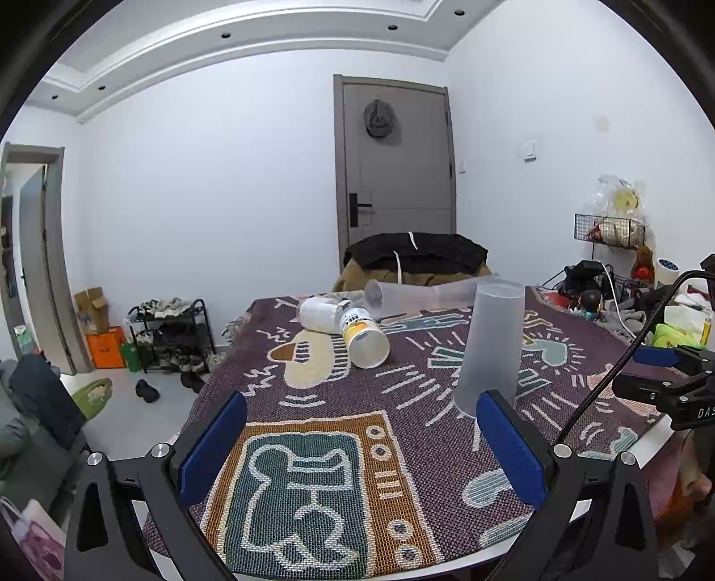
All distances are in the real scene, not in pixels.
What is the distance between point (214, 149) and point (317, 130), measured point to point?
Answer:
About 2.5 feet apart.
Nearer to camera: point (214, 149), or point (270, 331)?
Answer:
It looks like point (270, 331) is nearer.
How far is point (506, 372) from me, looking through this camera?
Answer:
Its depth is about 0.9 feet.
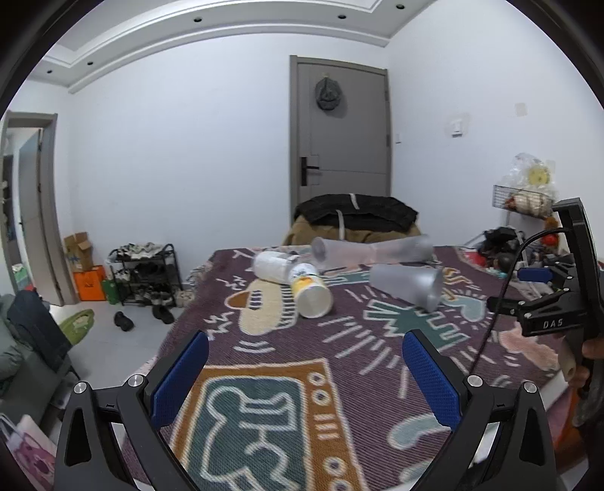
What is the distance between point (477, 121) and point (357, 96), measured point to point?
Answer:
About 3.8 feet apart.
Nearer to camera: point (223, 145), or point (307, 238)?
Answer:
It looks like point (307, 238) is nearer.
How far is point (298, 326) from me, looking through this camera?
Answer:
Its depth is about 1.2 feet.
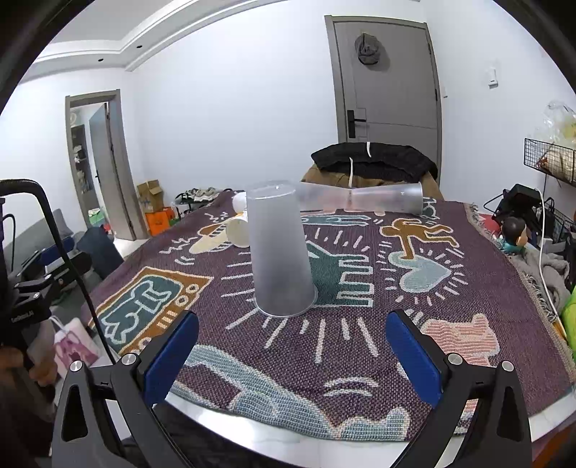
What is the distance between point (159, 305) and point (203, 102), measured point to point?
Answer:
About 7.1 feet apart.
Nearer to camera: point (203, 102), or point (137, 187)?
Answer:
It looks like point (203, 102) is nearer.
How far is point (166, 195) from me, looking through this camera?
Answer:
Its depth is about 7.8 feet.
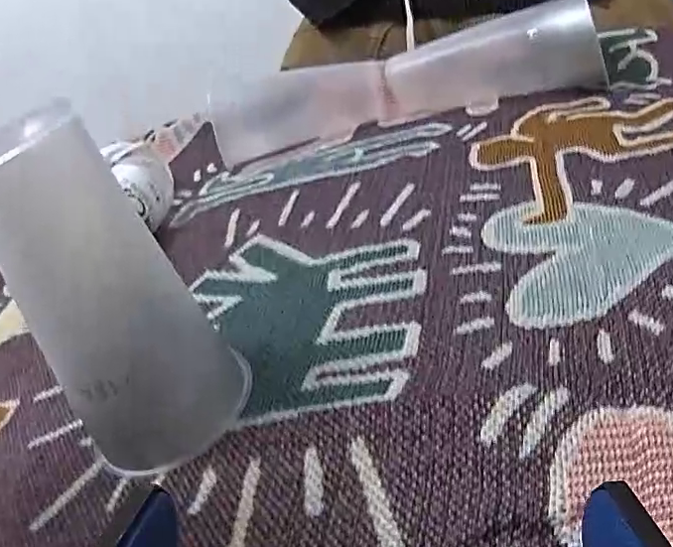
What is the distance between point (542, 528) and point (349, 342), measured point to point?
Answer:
About 0.4 feet apart.
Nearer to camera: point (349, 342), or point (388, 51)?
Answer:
It looks like point (349, 342) is nearer.
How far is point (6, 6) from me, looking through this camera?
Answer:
Its depth is about 6.1 feet.
